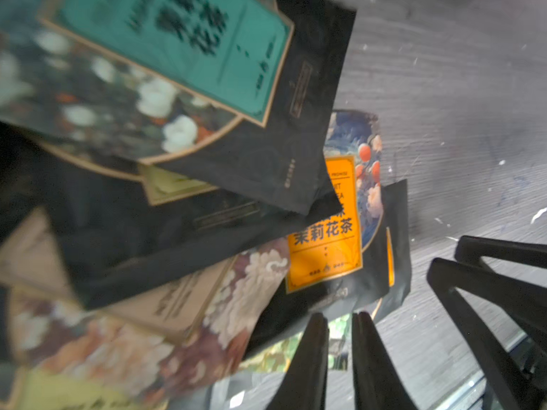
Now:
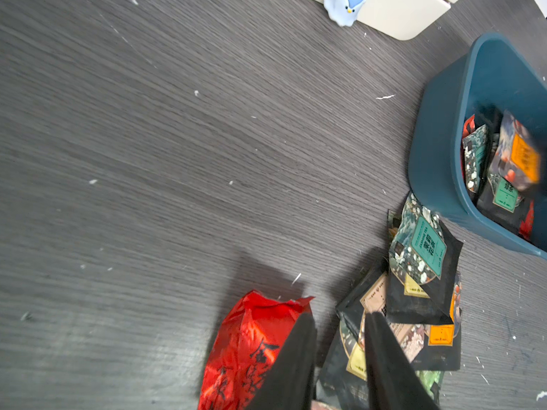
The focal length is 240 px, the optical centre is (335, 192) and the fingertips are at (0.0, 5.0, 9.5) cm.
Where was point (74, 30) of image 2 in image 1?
out of view
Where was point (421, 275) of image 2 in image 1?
[168, 129]
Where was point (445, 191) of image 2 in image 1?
out of view
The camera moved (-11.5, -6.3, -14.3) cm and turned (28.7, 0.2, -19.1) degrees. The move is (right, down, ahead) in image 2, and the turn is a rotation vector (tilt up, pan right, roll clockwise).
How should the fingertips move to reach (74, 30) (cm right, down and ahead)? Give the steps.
Match in image 1: out of view, so can't triangulate
Depth by eye: about 12.9 cm
Right of the camera: about -14.1 cm
Down from the camera: about -8.2 cm
Offset = (right, down, depth) - fingertips = (-14.1, -8.2, 12.9) - (0.0, 5.0, 9.5) = (-14.1, -13.2, 3.4) cm
Between the fingers? no
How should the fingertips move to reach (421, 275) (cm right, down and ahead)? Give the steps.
Match in image 1: (168, 129)
Lens distortion: small
Corrected for the turn = (168, 129) rotated by (-28.7, -0.2, 19.1) degrees = (185, 200)
Shift in x = 185 - 421 = -236 px
Pixels from centre = 185 - 335 = -150 px
Depth = (focal length * move right - pixels from centre * move ahead) / shift = (240 * (-11.5) - (-150) * (-14.3)) / (-236) = (-2760 - 2145) / (-236) = -4905 / (-236) = 20.8 cm
Right of the camera: about 7.5 cm
Down from the camera: about 6.7 cm
Offset = (right, down, depth) - fingertips = (7.5, 6.7, 20.8) - (0.0, 5.0, 9.5) = (7.5, 1.7, 11.3) cm
Between the fingers? no
